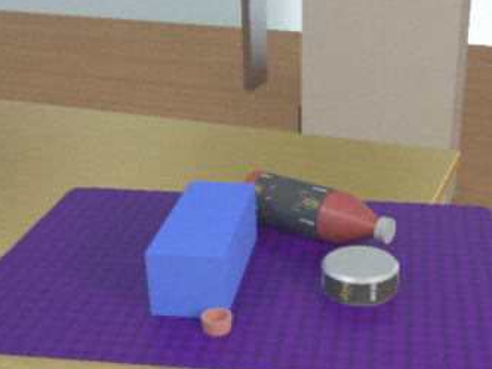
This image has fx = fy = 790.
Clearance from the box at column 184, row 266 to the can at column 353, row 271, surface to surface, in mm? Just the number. 93
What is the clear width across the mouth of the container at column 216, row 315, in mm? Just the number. 25
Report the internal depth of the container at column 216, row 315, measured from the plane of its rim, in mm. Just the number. 12
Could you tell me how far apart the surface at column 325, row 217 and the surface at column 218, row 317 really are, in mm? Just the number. 206
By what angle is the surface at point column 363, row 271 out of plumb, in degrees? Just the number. 88
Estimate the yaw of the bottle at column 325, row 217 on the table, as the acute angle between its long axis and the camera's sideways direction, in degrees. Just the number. 38
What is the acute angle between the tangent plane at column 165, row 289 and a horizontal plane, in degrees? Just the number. 90
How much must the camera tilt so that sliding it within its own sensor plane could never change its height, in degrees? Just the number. 68
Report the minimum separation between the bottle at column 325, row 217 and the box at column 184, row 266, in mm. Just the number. 18
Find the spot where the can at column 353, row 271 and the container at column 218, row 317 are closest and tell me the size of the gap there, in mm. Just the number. 114
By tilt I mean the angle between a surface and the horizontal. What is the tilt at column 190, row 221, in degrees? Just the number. 0
